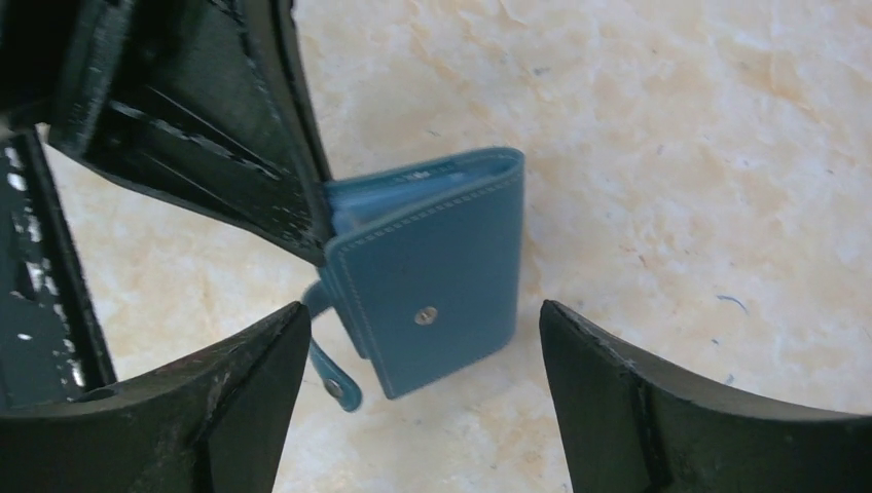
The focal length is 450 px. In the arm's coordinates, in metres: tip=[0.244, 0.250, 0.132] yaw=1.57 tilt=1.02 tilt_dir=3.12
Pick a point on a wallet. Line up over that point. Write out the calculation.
Wallet: pixel (432, 298)
Going straight down, the gripper lands at: (423, 311)
Gap right in the image ~ 0.003 m
Gap up in the image ~ 0.005 m
Image right, in the arm's axes = (cos(yaw), sin(yaw)) = (cos(1.57), sin(1.57)) = (0.001, 1.000)
Image up, in the arm's axes = (-sin(yaw), cos(yaw)) = (-1.000, 0.001)
Move = gap right * image right + gap up * image up = 0.003 * (0.001, 1.000) + 0.005 * (-1.000, 0.001) = (-0.005, 0.003) m
New position = tip + move = (0.244, 0.250) + (-0.005, 0.003) = (0.239, 0.253) m
Distance to move = sqrt((-0.005)**2 + 0.003**2) = 0.006 m
Lined up already (within 0.02 m)? 0.006 < 0.02, so yes
